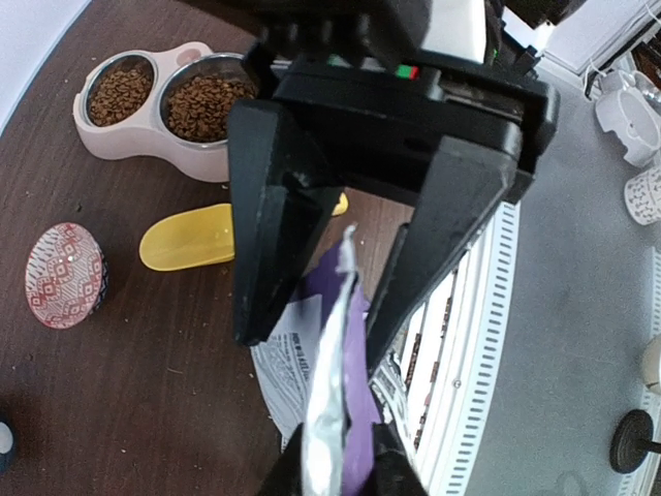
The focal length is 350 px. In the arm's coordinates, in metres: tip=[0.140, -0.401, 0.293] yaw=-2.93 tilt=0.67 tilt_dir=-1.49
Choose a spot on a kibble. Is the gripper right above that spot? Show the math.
Kibble: pixel (200, 103)
Where the gripper would land: (343, 438)
Offset right in the picture ≈ -0.139 m
Offset up in the picture ≈ 0.276 m
Picture right, in the arm's axes = (cos(yaw), sin(yaw)) = (cos(-2.93), sin(-2.93)) = (-0.978, -0.210)
Picture up, in the arm's axes = (-sin(yaw), cos(yaw)) = (0.210, -0.978)
Move = offset right × picture right + offset up × picture up = -0.139 × (-0.978, -0.210) + 0.276 × (0.210, -0.978) = (0.194, -0.241) m
Goal = tip + move = (0.140, -0.401) + (0.194, -0.241) = (0.334, -0.642) m
Length of the move = √(0.194² + (-0.241)²) = 0.309 m
Lined up (within 0.02 m)? 0.309 ≥ 0.02, so no
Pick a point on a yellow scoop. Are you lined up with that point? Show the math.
Yellow scoop: pixel (193, 238)
Where the gripper would land: (343, 438)
Offset right in the picture ≈ -0.130 m
Offset up in the picture ≈ 0.128 m
Picture right, in the arm's axes = (cos(yaw), sin(yaw)) = (cos(-2.93), sin(-2.93)) = (-0.978, -0.210)
Picture up, in the arm's axes = (-sin(yaw), cos(yaw)) = (0.210, -0.978)
Move = offset right × picture right + offset up × picture up = -0.130 × (-0.978, -0.210) + 0.128 × (0.210, -0.978) = (0.154, -0.098) m
Goal = tip + move = (0.140, -0.401) + (0.154, -0.098) = (0.294, -0.499) m
Length of the move = √(0.154² + (-0.098)²) = 0.183 m
Lined up (within 0.02 m)? 0.183 ≥ 0.02, so no
